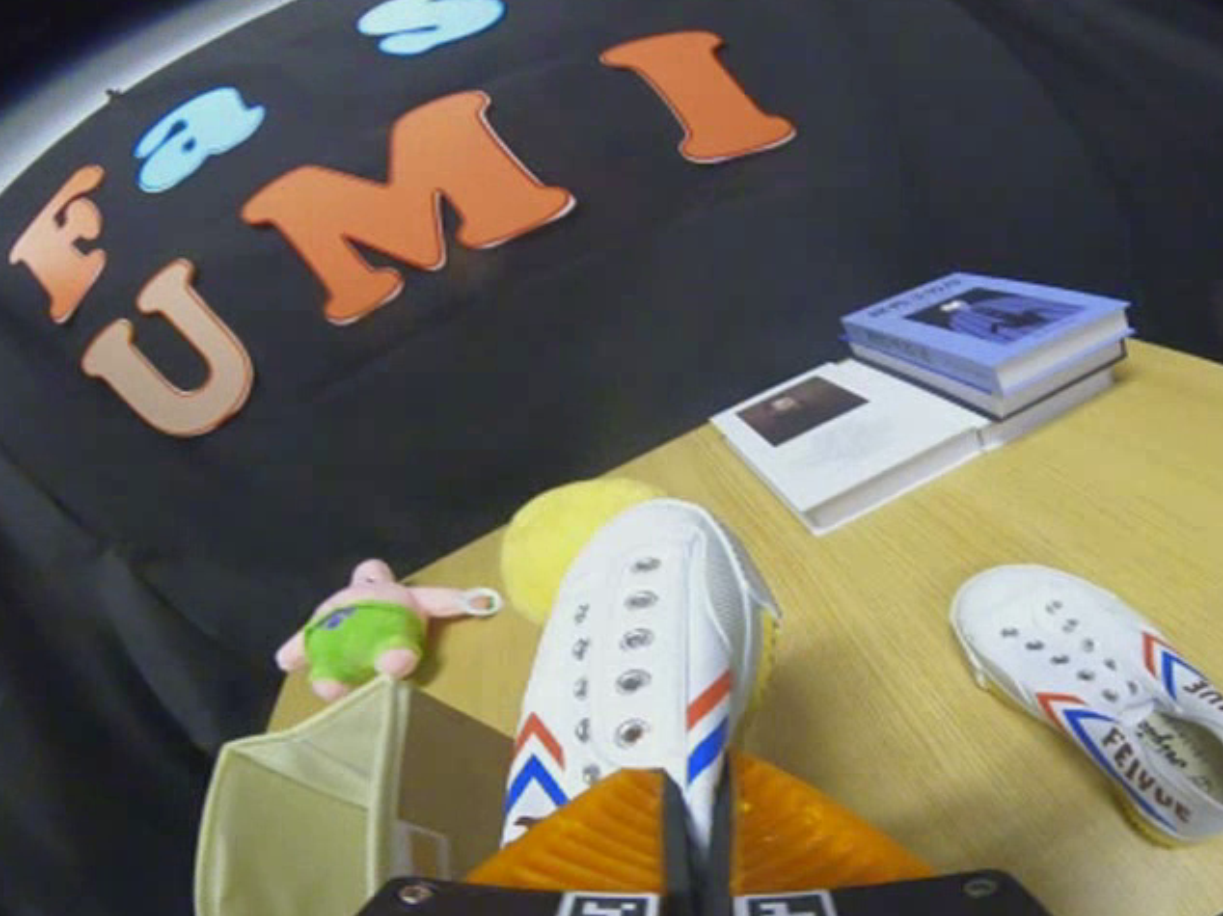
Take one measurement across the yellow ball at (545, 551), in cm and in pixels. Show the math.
Real size ≈ 12.4 cm
Endpoints: (506, 595), (613, 476)
Apparent size = √((613 − 506)² + (595 − 476)²) = 160 px
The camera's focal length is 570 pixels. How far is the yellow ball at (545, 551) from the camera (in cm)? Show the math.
Distance = focal length × real size ÷ apparent size = 570 × 12.4 ÷ 160 = 44.2 cm
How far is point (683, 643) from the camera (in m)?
0.146
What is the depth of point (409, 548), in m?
0.766
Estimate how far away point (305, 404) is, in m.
0.637
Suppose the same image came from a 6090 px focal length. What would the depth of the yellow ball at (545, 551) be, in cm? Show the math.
Distance = focal length × real size ÷ apparent size = 6090 × 12.4 ÷ 160 = 472.0 cm
